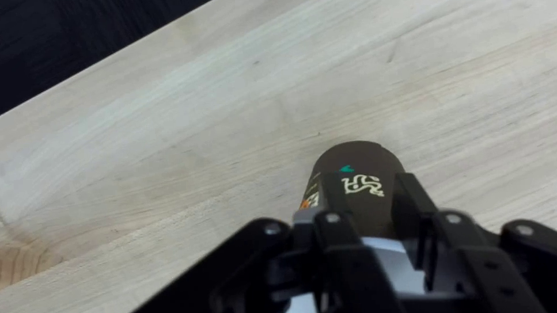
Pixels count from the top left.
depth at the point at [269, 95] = 264 millimeters
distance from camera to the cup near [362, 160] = 227 millimeters
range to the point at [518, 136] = 257 millimeters
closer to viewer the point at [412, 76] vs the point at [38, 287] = the point at [412, 76]
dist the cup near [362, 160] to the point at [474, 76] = 90 millimeters
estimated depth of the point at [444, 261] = 110 millimeters
